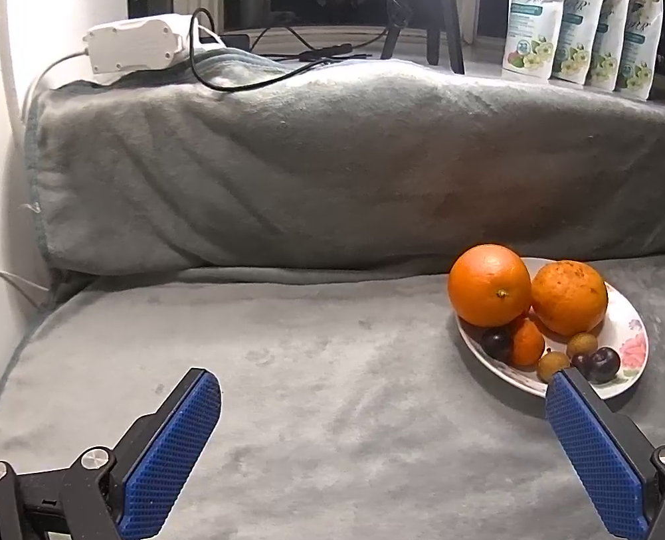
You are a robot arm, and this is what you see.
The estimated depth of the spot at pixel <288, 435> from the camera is twenty-seven centimetres.
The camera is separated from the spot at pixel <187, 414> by nine centimetres.
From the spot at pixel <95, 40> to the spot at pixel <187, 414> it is forty-one centimetres.
